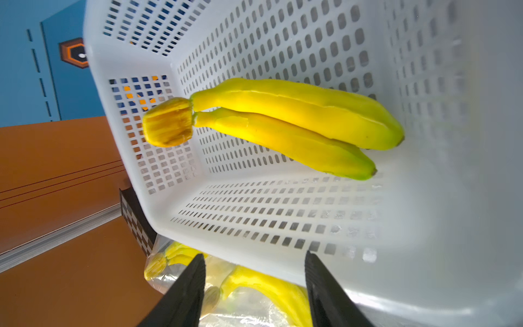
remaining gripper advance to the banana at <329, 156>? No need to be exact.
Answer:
Around 6 cm to go.
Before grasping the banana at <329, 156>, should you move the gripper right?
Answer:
Yep.
